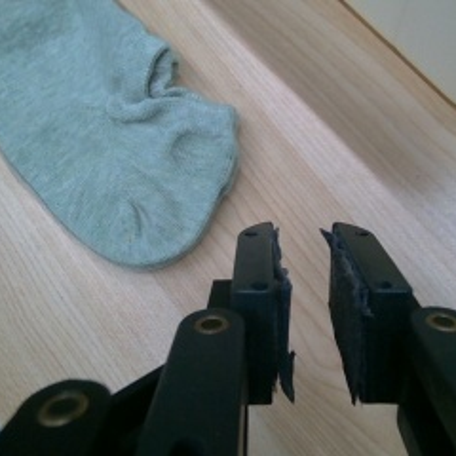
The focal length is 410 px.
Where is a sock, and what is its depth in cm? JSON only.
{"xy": [114, 139], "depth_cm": 17.6}
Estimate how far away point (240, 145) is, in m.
0.174
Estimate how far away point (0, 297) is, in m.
0.168
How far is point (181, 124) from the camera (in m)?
0.168
